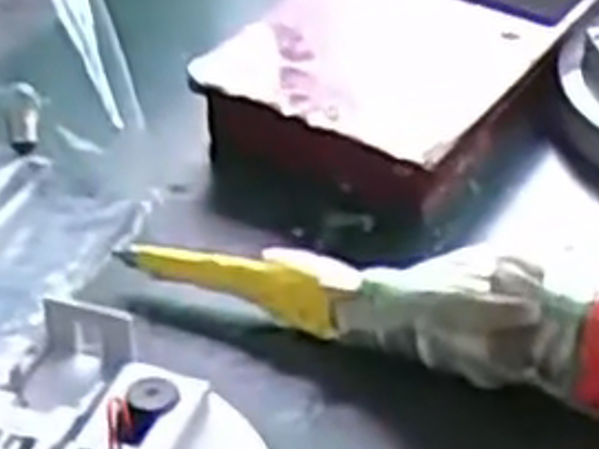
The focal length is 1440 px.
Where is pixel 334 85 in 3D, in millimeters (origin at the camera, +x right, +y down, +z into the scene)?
(11, -41, 433)

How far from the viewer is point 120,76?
44.6cm

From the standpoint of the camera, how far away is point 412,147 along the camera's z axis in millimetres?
424

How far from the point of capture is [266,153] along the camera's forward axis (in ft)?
1.414

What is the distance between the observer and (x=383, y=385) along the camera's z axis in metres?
0.367

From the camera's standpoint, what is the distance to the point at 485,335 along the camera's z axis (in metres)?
0.347

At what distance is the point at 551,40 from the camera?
0.459 meters

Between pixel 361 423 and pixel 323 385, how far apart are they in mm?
17

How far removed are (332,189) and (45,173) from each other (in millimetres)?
84

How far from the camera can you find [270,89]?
1.428 feet

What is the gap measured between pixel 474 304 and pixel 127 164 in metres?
0.135

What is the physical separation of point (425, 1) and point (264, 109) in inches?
3.09

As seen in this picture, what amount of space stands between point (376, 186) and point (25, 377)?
129 mm

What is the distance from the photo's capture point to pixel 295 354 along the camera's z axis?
1.238 feet

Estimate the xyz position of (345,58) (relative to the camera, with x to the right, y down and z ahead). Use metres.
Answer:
(0.015, -0.051, 0.445)

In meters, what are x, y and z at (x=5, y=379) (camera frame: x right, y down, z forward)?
(-0.068, 0.036, 0.342)

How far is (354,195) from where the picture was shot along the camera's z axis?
433 mm
